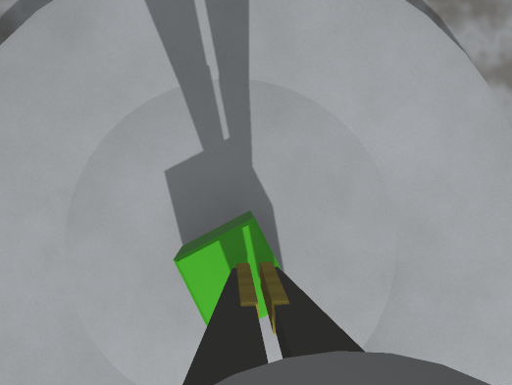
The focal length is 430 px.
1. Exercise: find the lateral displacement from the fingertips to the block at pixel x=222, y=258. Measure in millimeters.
left: 12
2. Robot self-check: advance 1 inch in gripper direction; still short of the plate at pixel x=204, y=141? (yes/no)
yes
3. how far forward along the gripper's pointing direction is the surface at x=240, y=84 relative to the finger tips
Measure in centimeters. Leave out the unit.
4
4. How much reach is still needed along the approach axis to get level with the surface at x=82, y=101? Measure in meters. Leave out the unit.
0.04
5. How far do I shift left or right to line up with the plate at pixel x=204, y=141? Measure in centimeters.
left: 2
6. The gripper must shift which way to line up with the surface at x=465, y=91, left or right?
right
